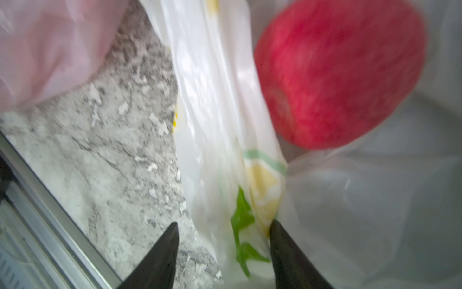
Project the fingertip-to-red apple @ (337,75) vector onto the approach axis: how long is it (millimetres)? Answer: 8 mm.
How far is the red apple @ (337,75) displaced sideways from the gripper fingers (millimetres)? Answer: Right: 45 mm.
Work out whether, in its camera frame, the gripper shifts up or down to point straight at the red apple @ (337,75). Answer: Up.
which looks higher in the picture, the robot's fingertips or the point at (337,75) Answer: The point at (337,75).
